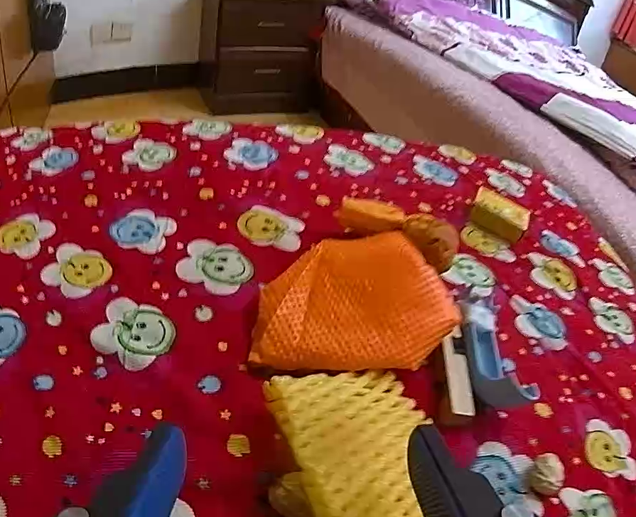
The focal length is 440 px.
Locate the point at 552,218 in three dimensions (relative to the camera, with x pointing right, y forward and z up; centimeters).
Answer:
(19.8, 33.2, 3.9)

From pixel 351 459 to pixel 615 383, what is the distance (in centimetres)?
18.3

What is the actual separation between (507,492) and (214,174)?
24.9cm

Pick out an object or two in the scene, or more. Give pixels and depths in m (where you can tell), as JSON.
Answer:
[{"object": "dark nightstand", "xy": [261, 48], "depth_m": 1.500}, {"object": "small yellow box", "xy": [501, 211], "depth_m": 0.286}, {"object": "orange foam net", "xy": [354, 304]}, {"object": "brown crumpled wrapper", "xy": [432, 236], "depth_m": 0.205}, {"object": "yellow foam net", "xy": [354, 474]}, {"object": "red smiley-flower cloth", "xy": [38, 275], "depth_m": 0.192}]

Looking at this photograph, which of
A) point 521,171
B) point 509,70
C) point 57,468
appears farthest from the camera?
point 509,70

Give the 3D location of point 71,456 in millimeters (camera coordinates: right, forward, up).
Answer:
(-91, 130, -70)

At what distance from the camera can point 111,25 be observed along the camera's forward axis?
4.859 feet

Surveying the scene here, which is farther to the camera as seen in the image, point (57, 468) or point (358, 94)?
point (358, 94)

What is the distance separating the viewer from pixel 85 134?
0.30 m

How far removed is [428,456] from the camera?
94 millimetres

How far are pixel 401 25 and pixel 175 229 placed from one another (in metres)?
1.42

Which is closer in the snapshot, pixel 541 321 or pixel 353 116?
pixel 541 321

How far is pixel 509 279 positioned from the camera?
0.26 meters

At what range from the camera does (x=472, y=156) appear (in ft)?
1.26

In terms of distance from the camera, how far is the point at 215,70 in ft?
4.92

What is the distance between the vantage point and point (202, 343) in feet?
0.59

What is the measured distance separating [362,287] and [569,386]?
0.422ft

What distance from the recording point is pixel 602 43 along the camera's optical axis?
245.8 cm
